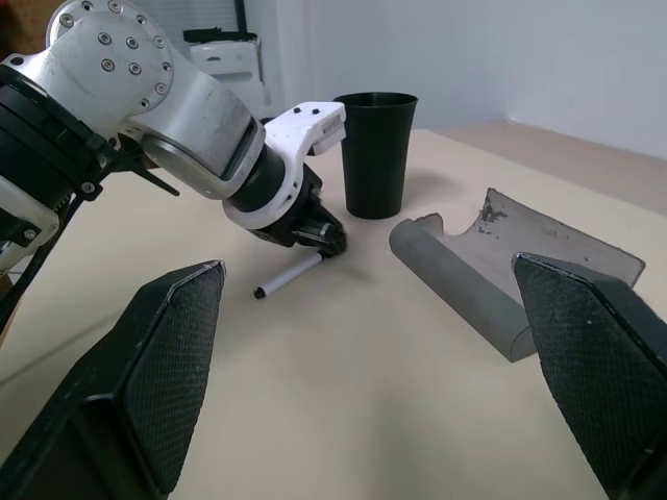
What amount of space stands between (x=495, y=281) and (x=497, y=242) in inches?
2.47

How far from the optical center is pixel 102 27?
0.188 meters

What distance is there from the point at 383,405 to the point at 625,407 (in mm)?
170

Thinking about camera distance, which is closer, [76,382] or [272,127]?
[76,382]

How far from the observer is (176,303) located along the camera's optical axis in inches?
2.85

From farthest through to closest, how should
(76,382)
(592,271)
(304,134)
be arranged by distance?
(304,134) > (592,271) > (76,382)

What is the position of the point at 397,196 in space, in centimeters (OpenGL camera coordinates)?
(7.1, 5.5, -43.1)

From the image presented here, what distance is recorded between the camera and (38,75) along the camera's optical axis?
0.177 meters

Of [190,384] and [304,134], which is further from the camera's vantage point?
[304,134]

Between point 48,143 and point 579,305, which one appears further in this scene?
point 48,143

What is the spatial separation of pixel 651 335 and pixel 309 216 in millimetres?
256

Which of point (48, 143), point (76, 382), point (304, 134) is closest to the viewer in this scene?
point (76, 382)

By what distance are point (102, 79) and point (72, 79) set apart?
1.2cm

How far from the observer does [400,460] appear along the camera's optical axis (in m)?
0.191

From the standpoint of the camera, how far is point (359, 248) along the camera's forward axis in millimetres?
375

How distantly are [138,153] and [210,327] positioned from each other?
17.6 centimetres

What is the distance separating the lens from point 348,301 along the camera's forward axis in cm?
30.8

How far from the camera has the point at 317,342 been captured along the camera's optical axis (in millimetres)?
269

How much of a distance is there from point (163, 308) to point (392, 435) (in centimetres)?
16.9

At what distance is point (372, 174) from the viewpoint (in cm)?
40.2

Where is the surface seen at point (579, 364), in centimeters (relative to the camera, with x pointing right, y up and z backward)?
(4.5, -2.1, -7.4)

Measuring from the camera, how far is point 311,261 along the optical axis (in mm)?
348

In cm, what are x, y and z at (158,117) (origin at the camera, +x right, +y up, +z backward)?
(-8.8, 6.8, -21.0)
